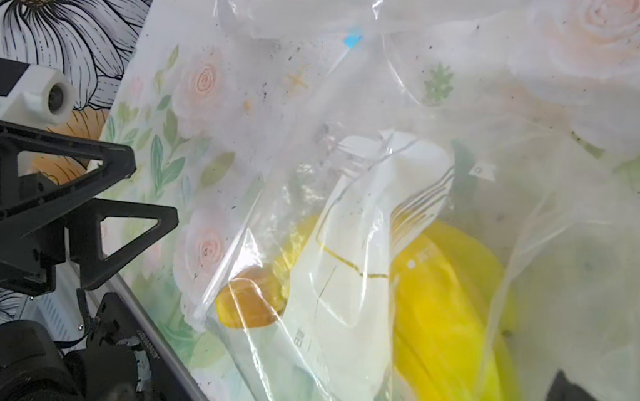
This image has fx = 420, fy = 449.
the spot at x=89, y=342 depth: 51 cm
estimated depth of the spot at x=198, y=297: 42 cm
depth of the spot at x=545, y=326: 24 cm
